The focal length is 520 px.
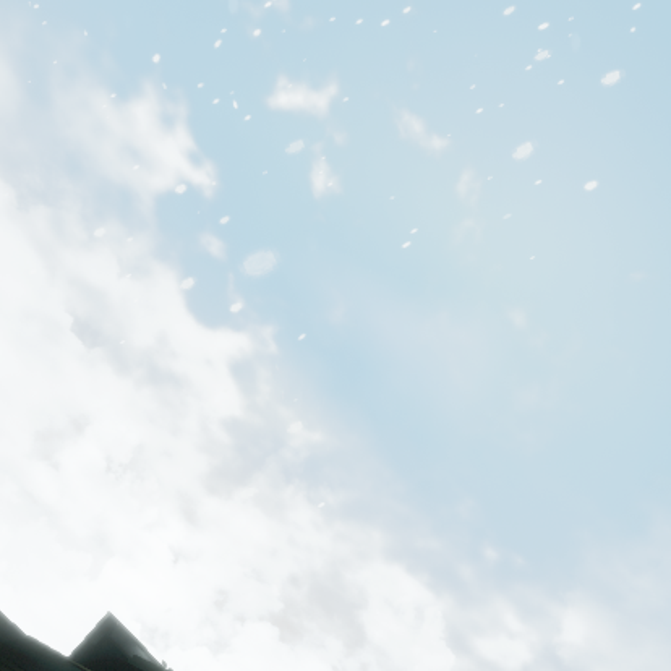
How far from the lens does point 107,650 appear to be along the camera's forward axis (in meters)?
9.47

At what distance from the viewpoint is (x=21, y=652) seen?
7.81 m

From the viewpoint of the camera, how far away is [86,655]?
919 cm

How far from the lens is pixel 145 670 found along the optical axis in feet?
30.6

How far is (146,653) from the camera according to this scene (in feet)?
32.8

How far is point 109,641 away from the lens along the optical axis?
31.2ft
